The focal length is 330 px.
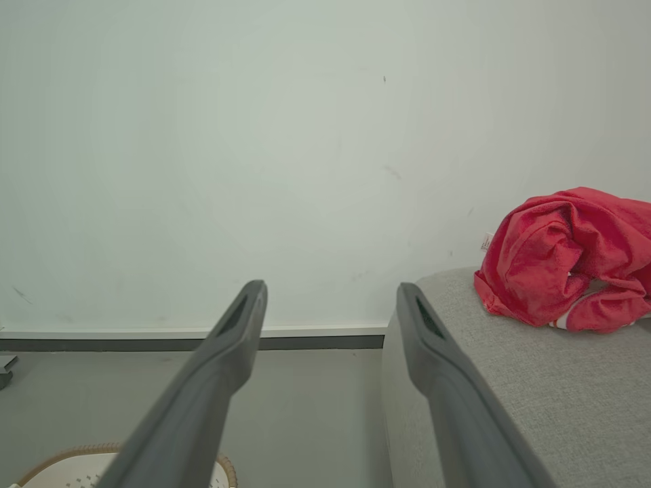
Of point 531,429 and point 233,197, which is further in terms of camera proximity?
point 233,197

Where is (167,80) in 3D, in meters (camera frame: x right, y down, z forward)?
(-0.282, -0.292, 0.612)

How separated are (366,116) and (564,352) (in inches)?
19.36

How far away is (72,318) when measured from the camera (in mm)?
829

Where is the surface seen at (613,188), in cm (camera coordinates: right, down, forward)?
(57.1, -11.2, 63.3)

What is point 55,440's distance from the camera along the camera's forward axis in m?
0.615

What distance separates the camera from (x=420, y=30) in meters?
0.563

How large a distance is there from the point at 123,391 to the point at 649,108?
4.000 ft

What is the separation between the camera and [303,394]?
0.699 metres

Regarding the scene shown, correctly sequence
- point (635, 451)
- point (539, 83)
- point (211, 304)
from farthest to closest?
point (211, 304), point (539, 83), point (635, 451)

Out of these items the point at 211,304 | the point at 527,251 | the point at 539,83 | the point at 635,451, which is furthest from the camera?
the point at 211,304

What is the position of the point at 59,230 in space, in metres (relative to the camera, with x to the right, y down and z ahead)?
(-0.592, -0.030, 0.736)

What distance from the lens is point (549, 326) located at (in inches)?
12.27

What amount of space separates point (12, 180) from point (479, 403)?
3.120 feet

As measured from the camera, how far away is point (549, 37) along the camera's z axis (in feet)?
1.811

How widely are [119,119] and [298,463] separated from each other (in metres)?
0.715

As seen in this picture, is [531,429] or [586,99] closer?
[531,429]

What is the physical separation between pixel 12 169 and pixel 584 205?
973mm

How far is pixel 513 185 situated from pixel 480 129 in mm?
132

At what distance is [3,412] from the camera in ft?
2.232

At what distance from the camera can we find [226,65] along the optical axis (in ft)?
1.965

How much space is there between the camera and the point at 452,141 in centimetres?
62.5
